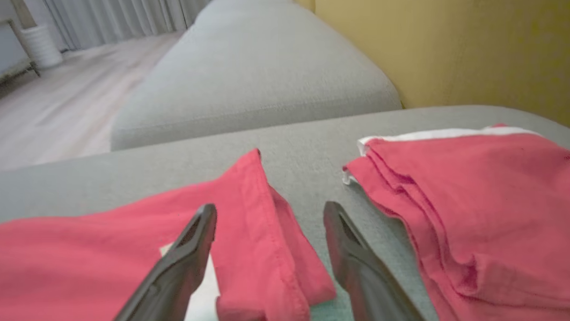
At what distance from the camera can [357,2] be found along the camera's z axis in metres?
0.74

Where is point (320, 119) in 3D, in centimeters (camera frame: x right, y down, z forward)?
(6.0, -7.0, 46.8)

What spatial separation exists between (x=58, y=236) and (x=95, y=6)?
387.0cm

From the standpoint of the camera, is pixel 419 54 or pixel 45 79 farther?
pixel 45 79

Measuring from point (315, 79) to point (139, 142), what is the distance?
331mm

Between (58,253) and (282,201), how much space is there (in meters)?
0.15

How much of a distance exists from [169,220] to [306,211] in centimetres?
9.5

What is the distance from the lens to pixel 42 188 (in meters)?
0.25

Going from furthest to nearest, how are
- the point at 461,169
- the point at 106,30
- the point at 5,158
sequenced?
the point at 106,30 → the point at 5,158 → the point at 461,169

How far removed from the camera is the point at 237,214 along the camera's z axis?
15.8 centimetres

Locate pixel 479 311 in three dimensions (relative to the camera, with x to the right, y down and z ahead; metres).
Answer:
(0.088, 0.068, 0.115)

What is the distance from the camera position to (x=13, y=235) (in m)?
0.16

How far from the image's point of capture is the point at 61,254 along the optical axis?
14.6 centimetres

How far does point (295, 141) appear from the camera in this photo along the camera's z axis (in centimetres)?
29.0

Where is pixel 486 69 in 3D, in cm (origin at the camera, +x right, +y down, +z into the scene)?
(29.6, -13.3, 41.7)

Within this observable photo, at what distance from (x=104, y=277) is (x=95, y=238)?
0.106ft

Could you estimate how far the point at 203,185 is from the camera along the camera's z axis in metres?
0.18

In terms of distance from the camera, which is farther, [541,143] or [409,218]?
[541,143]

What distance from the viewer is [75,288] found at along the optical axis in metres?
0.13

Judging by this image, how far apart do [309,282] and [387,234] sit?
0.06 meters

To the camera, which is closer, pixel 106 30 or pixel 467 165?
pixel 467 165

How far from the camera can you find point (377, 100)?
1.580 feet

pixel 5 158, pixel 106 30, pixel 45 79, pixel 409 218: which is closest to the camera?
pixel 409 218
